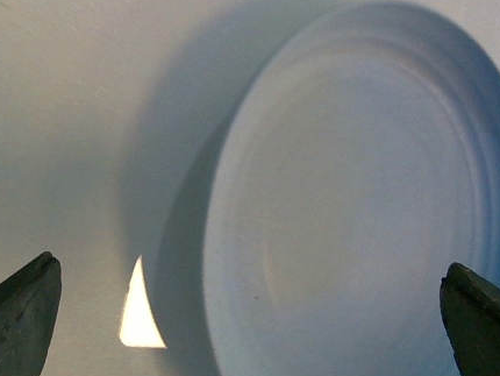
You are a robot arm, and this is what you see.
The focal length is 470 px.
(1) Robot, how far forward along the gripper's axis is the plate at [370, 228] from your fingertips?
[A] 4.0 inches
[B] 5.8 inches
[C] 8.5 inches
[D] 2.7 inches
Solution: [A] 4.0 inches
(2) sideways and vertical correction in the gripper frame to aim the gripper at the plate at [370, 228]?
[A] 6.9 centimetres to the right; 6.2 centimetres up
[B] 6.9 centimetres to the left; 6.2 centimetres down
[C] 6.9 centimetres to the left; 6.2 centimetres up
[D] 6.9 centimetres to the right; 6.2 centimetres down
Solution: [D] 6.9 centimetres to the right; 6.2 centimetres down
